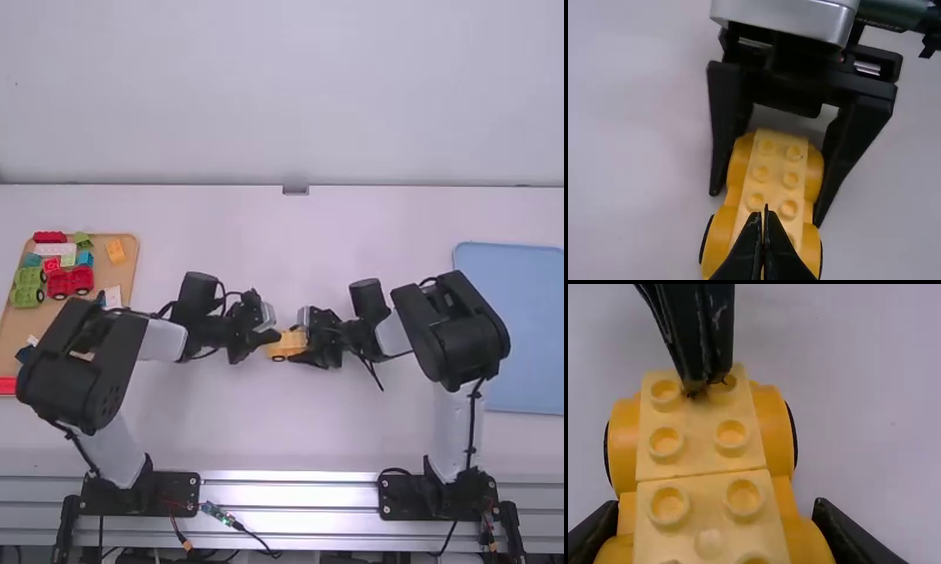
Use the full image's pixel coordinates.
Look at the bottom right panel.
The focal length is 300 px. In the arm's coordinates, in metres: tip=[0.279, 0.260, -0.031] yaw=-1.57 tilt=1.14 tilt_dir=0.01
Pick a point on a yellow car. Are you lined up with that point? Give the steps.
Yellow car: at (701, 450)
Going straight down, the gripper lands at: (718, 517)
Error right in the picture ≈ -0.003 m
Error up in the picture ≈ 0.007 m
Picture right, in the arm's axes = (cos(yaw), sin(yaw)) = (cos(-1.57), sin(-1.57)) = (0.001, -1.000)
Picture up, in the arm's axes = (-sin(yaw), cos(yaw)) = (1.000, 0.001)
Move = error right × picture right + error up × picture up = -0.003 × (0.001, -1.000) + 0.007 × (1.000, 0.001) = (0.007, 0.003) m
Target = tip + move = (0.279, 0.260) + (0.007, 0.003) = (0.286, 0.263) m
Length of the move = √(0.007² + 0.003²) = 0.008 m
Lined up (within 0.02 m)? 0.008 < 0.02, so yes
